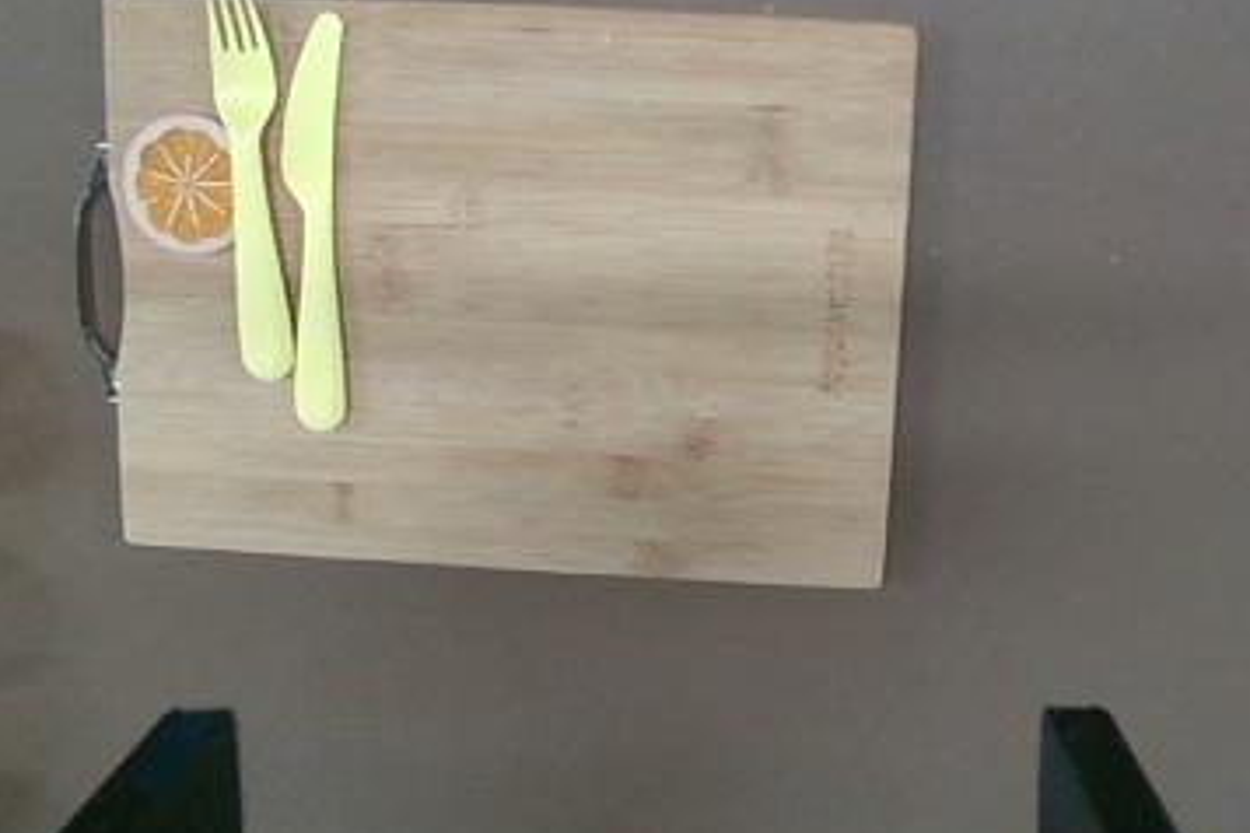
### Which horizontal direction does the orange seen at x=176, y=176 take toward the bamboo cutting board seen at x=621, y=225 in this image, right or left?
Right.

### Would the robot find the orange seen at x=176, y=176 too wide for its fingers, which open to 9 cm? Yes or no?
No.

